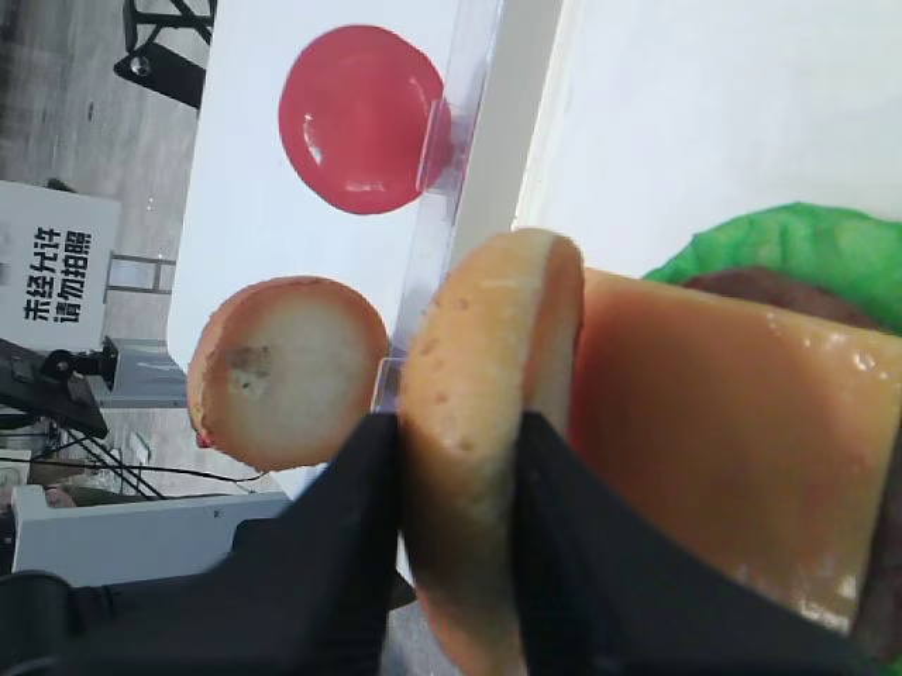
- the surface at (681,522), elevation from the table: 0.05 m.
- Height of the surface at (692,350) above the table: 0.05 m.
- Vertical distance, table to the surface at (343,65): 0.07 m.
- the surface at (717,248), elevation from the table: 0.02 m.
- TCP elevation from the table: 0.12 m.
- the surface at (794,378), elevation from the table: 0.06 m.
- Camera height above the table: 0.19 m.
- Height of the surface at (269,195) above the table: 0.00 m.
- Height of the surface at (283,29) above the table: 0.00 m.
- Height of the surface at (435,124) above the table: 0.03 m.
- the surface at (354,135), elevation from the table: 0.06 m.
